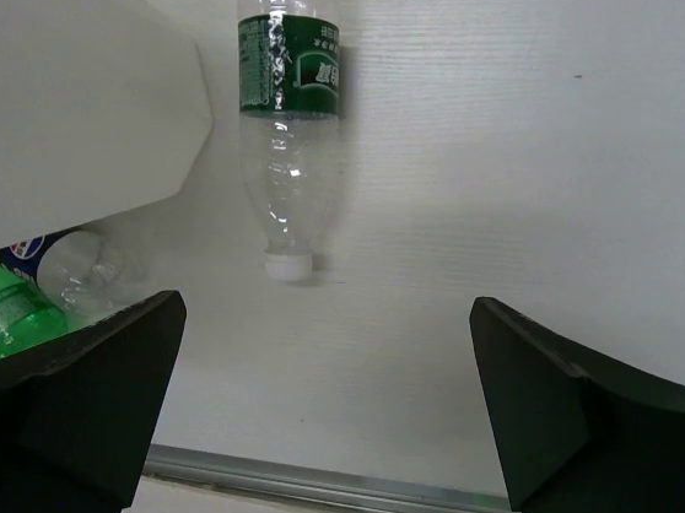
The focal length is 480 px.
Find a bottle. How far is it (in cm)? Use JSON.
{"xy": [287, 31], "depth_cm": 26.8}
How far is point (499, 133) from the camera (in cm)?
31.7
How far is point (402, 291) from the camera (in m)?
0.35
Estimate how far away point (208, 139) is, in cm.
36.4
